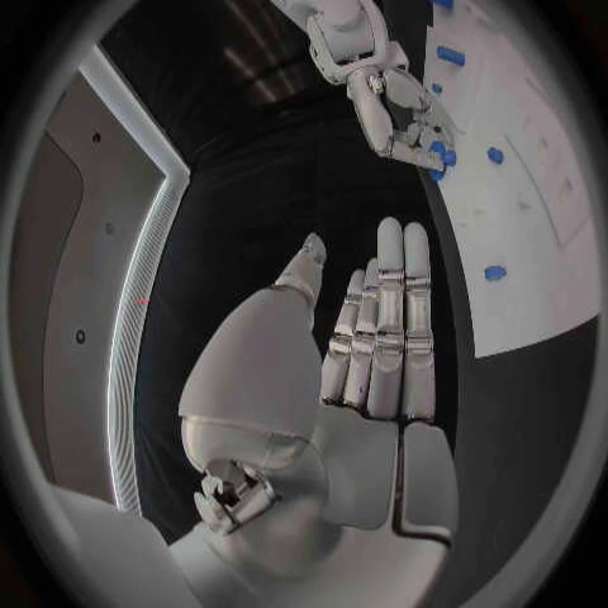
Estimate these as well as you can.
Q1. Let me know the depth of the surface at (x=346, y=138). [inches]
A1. 37.4

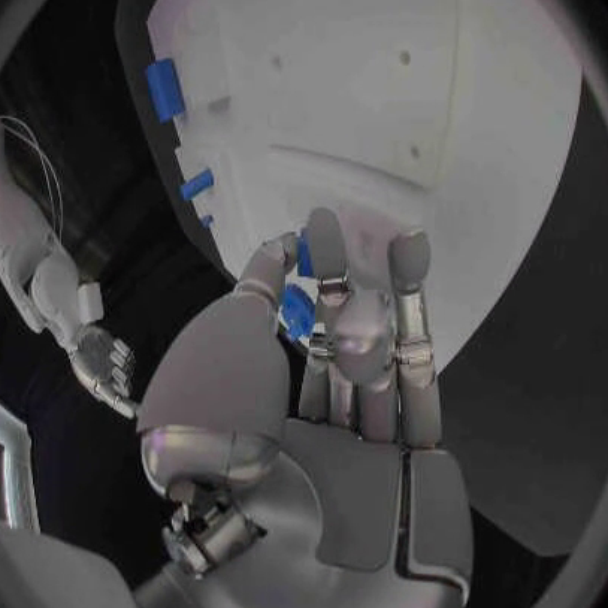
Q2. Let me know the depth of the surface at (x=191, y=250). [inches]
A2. 47.5

